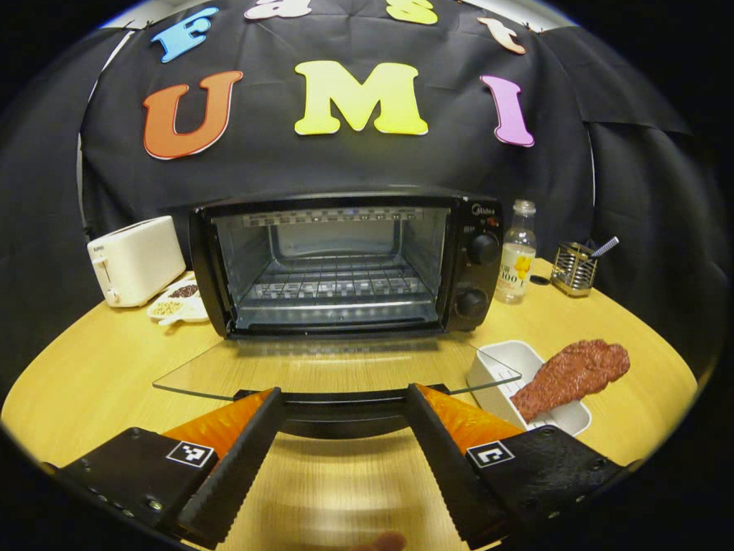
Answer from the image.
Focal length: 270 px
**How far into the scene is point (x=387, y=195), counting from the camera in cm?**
22.7cm

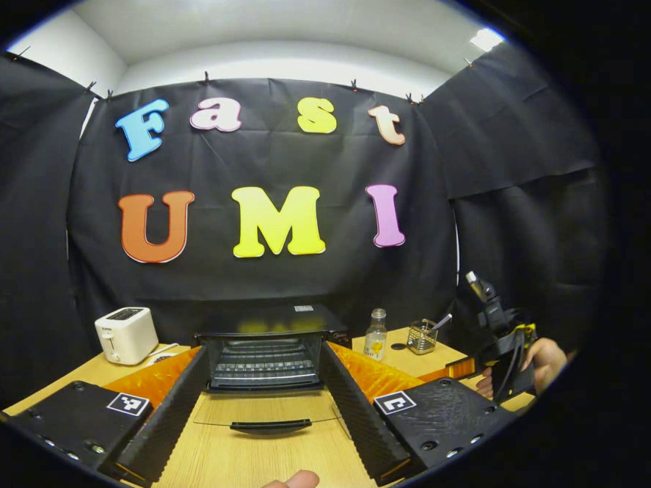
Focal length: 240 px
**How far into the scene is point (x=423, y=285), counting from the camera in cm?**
95.3cm

